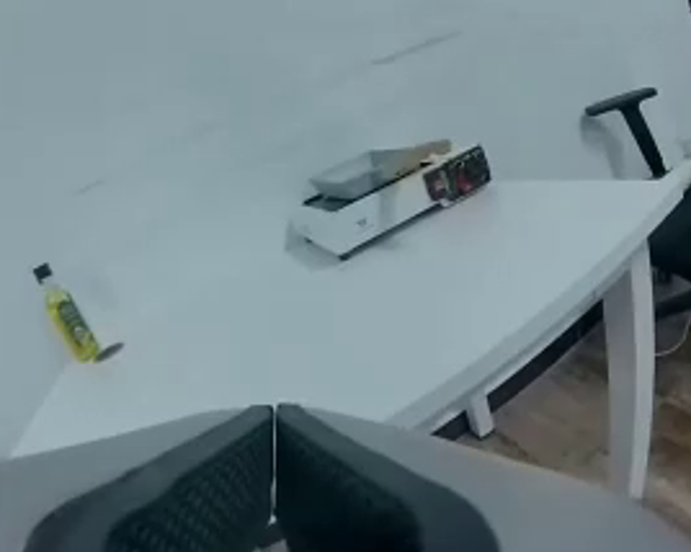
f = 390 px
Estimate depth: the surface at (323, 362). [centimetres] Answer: It's 42.7 centimetres away.
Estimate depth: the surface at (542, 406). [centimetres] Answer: It's 118.6 centimetres away.
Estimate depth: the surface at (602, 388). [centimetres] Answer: It's 114.2 centimetres away.
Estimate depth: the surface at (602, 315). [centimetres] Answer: It's 138.5 centimetres away.
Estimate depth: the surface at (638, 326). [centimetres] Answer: It's 50.0 centimetres away.
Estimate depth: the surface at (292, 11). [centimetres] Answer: It's 76.7 centimetres away.
